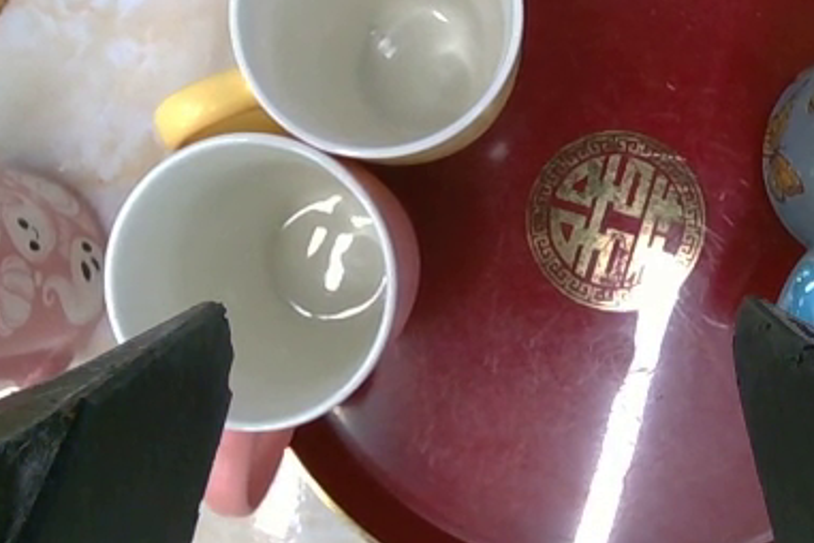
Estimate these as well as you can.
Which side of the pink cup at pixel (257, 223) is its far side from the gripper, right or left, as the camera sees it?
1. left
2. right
1.
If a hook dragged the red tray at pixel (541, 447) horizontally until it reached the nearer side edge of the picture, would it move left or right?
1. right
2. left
1.
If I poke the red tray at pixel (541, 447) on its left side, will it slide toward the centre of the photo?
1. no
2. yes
1.
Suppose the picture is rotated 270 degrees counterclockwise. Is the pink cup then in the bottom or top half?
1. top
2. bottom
1.
